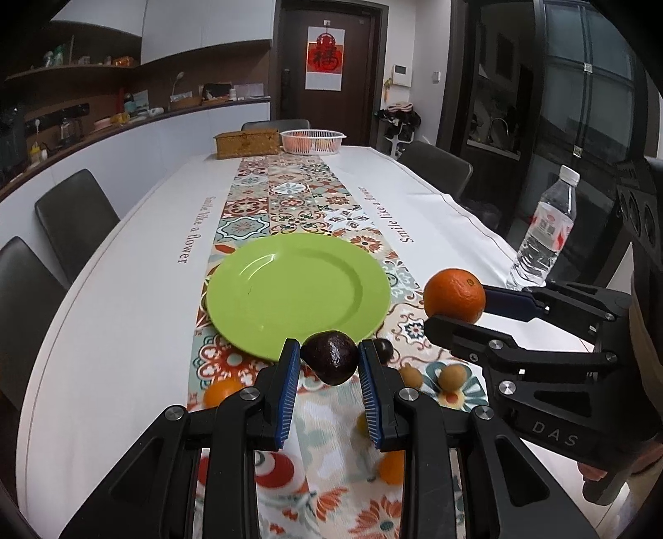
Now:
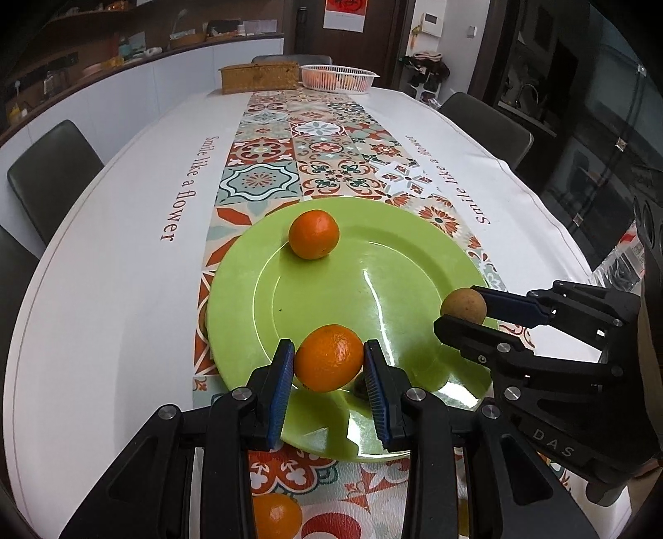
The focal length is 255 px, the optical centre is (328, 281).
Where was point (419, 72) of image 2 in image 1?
[392, 124]
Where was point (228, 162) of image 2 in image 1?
[222, 216]
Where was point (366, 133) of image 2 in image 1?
[325, 189]
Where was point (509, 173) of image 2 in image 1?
[450, 202]
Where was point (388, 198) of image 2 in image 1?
[329, 233]
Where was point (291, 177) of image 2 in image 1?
[264, 224]
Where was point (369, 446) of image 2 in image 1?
hidden
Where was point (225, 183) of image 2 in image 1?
[220, 229]
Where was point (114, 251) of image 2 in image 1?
[144, 269]
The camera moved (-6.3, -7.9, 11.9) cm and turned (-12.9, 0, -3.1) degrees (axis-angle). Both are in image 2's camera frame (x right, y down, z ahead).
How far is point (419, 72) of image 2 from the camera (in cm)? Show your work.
In image 1: (392, 124)
Lens distortion: too large to triangulate
Depth ≈ 136.4 cm
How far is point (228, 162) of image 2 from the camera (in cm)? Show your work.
In image 1: (222, 216)
Lens distortion: too large to triangulate
Depth ≈ 31.7 cm
